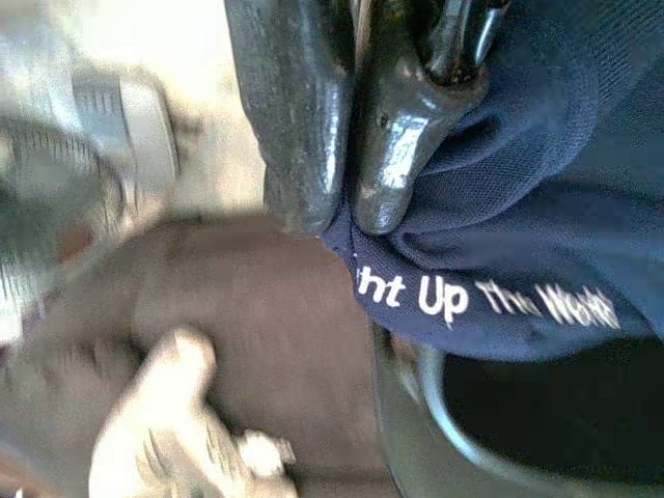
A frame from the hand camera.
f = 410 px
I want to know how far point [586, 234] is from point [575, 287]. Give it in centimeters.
approx 1.9 centimeters

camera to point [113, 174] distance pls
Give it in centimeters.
It's 69.6 centimeters away.

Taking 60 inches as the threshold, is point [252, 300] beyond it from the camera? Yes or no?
no

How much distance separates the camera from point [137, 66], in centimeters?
It's about 78.4 centimeters away.

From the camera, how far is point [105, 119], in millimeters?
Maybe 800 millimeters.

